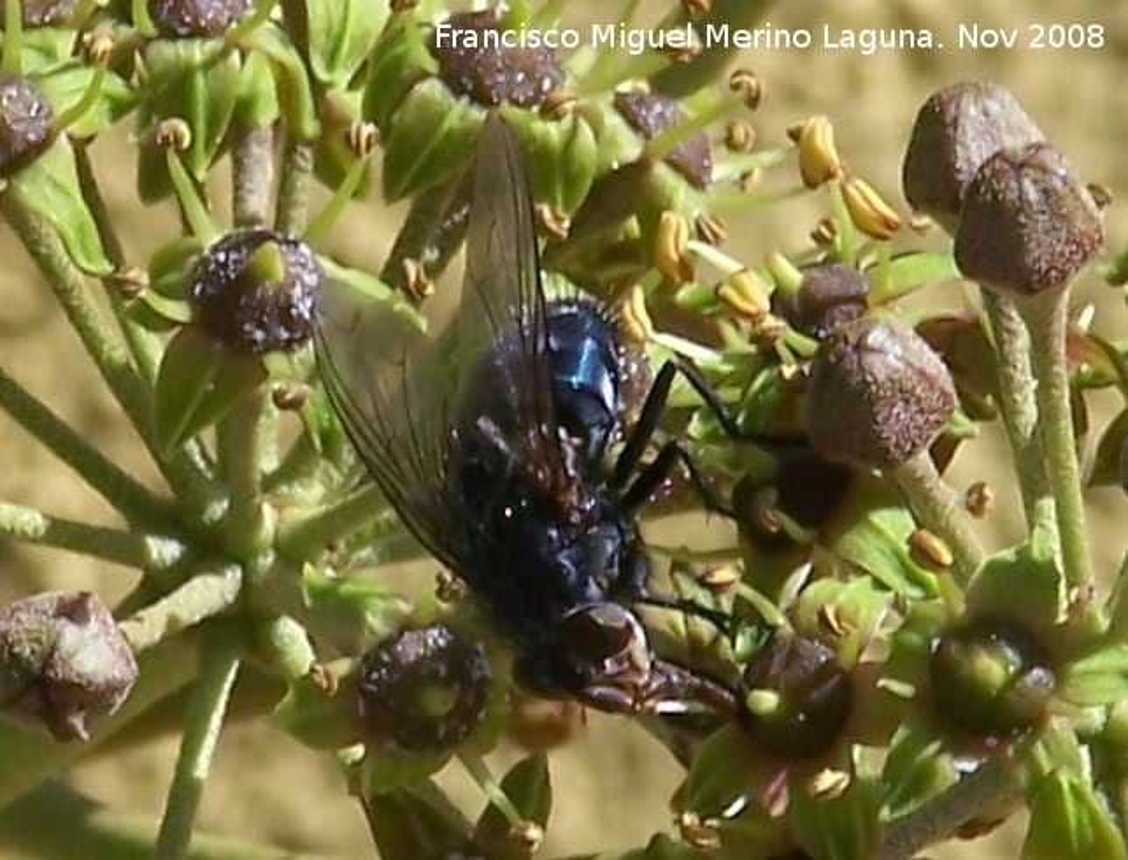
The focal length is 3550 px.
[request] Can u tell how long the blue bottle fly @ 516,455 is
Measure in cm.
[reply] 1.4 cm or so.
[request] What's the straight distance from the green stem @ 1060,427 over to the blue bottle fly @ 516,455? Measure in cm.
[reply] 1.3 cm or so.
